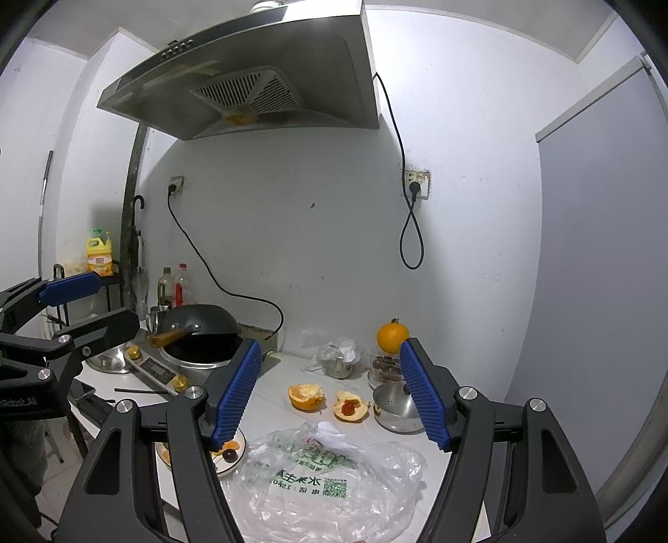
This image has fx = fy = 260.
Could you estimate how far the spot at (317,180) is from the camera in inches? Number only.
33
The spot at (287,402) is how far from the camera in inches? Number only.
24
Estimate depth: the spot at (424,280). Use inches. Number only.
31
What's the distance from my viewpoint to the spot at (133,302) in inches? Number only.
41
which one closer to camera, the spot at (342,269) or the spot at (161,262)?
spot at (342,269)
